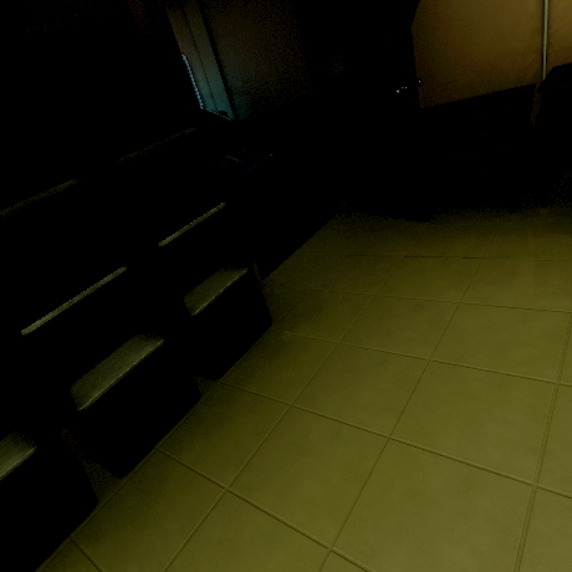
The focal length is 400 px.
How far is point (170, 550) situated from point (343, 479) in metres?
0.72

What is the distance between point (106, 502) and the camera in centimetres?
171

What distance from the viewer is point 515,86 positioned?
3.18 meters

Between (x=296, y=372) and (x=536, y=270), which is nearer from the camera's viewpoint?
(x=296, y=372)

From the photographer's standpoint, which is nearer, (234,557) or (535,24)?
(234,557)

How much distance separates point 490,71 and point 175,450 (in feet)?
11.3

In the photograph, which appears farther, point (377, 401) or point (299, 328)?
point (299, 328)

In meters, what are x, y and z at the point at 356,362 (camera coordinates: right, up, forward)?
(0.36, -0.41, 2.09)

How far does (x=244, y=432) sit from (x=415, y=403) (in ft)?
2.61

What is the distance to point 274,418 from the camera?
1.90 meters

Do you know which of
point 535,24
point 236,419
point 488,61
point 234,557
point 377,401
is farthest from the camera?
point 488,61

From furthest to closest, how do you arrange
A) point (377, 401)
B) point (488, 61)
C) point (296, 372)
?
point (488, 61) → point (296, 372) → point (377, 401)

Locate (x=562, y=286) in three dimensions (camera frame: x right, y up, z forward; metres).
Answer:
(1.43, -0.01, 2.19)

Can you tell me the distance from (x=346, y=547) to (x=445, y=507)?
0.36 metres

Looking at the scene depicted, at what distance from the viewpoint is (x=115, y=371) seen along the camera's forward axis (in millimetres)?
1795

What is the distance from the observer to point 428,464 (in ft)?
4.92

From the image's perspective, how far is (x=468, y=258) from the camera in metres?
2.68

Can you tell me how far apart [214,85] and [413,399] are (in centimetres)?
641

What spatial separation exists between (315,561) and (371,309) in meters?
1.47

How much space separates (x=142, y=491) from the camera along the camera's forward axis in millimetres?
1716

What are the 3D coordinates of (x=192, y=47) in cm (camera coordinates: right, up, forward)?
(-155, 384, 655)

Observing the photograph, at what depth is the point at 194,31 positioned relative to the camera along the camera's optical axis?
632cm

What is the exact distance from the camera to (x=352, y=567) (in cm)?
125
